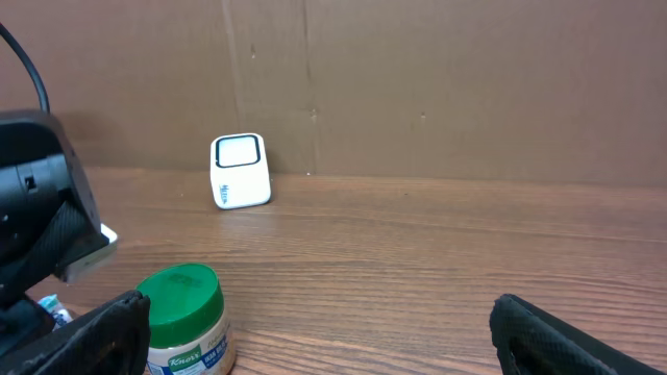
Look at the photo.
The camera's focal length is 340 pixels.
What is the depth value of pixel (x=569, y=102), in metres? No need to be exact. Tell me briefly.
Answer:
Looking through the camera, pixel (x=569, y=102) is about 0.52 m away.
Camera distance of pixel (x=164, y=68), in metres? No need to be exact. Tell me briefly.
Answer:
Relative to the camera, pixel (x=164, y=68) sits at a depth of 0.64 m.
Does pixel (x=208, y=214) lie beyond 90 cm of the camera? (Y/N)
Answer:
N
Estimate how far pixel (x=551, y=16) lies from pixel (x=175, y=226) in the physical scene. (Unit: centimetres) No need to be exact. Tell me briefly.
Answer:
A string stretched from pixel (x=175, y=226) to pixel (x=551, y=16) would measure 63 cm.
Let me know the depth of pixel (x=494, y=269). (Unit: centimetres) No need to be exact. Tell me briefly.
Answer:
The distance from the camera to pixel (x=494, y=269) is 38 cm.
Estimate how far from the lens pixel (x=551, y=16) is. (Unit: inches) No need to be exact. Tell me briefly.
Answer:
Looking through the camera, pixel (x=551, y=16) is about 19 in away.
